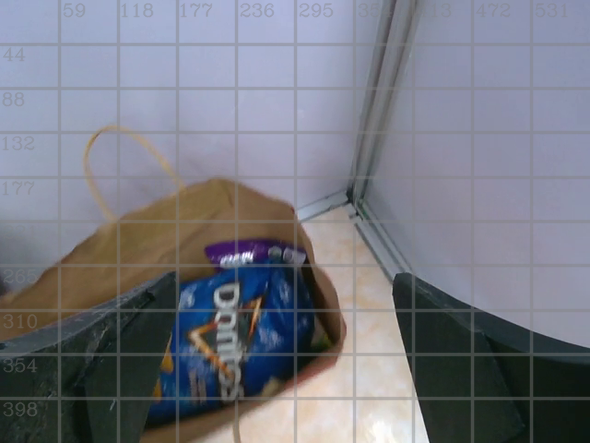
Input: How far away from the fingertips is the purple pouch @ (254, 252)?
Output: 31 cm
